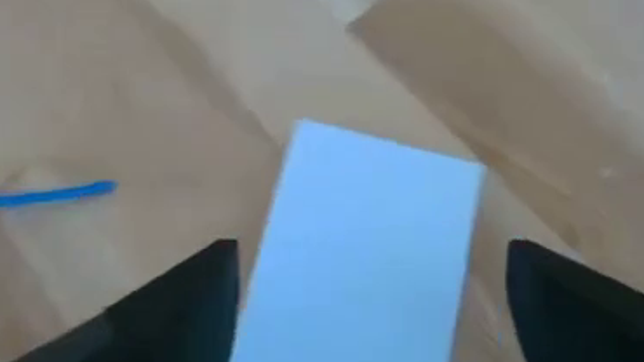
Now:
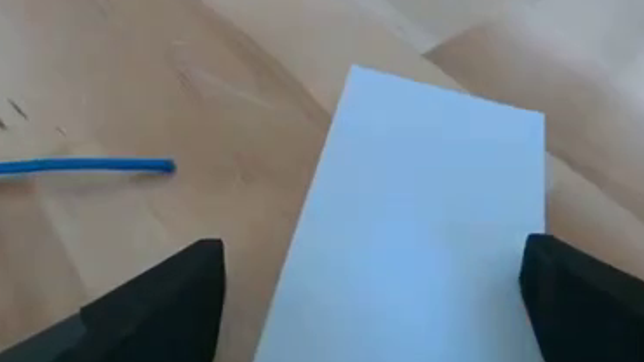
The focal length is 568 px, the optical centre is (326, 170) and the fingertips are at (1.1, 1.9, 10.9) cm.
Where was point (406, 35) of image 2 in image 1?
[330, 1]
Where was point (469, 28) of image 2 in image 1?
out of view
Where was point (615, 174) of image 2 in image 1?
[517, 160]
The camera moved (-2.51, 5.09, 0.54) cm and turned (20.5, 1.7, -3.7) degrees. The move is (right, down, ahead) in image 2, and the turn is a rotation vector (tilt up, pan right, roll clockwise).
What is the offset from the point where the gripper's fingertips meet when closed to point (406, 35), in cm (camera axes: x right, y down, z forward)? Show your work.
Match in image 1: (330, 1)
Lens distortion: small
With the camera's turn undone = (330, 1) rotated by (-20.5, -1.7, 3.7) degrees = (317, 209)
Parallax in y = 209 - 35 = 174 px
Pixels from centre = 209 - 170 = 39 px
Depth = (focal length * move down - pixels from centre * move ahead) / parallax = (568 * 5.09 - 39 * 0.54) / 174 = (2891.12 - 21.06) / 174 = 2870.06 / 174 = 16.5 cm
Right of the camera = (x - centre x) * depth / focal length = (406 - 326) * 16.5 / 568 = 2.3 cm
Down from the camera = (y - centre y) * depth / focal length = (35 - 170) * 16.5 / 568 = -3.9 cm
From the fingertips = (right, down, depth) - fingertips = (2.3, -3.9, 16.5) - (1.1, 1.9, 10.9) = (1.2, -5.8, 5.6) cm
If I closed now, would that point be between the fingertips? no
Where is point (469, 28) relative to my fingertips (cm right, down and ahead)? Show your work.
Match in image 1: out of view, so can't triangulate
Depth ~ 16.3 cm
Right of the camera = (x - centre x) * depth / focal length = (469 - 326) * 16.3 / 568 = 4.1 cm
Down from the camera = (y - centre y) * depth / focal length = (28 - 170) * 16.3 / 568 = -4.1 cm
From the fingertips = (right, down, depth) - fingertips = (4.1, -4.1, 16.3) - (1.1, 1.9, 10.9) = (3.0, -6.0, 5.4) cm
If I closed now, would that point be between the fingertips? no
